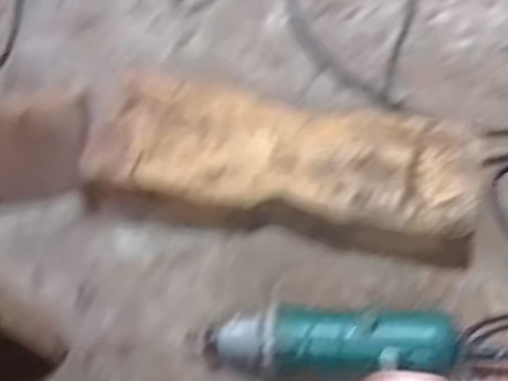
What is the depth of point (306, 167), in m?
0.63
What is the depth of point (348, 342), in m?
0.58
